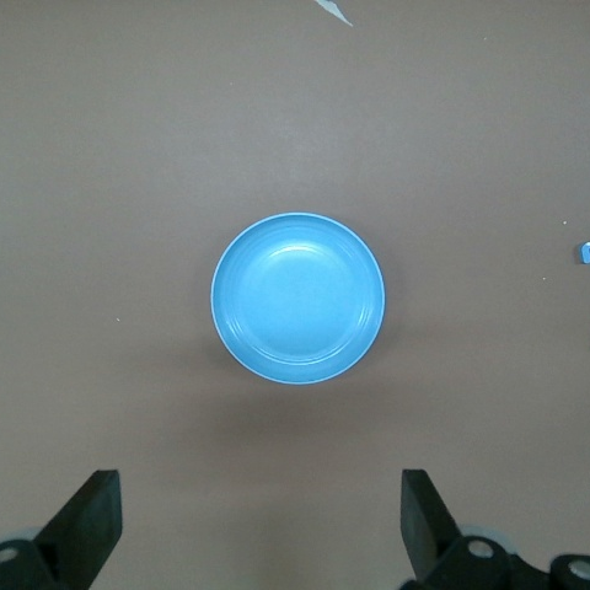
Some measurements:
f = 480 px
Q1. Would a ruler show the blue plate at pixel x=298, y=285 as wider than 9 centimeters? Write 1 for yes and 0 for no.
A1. 1

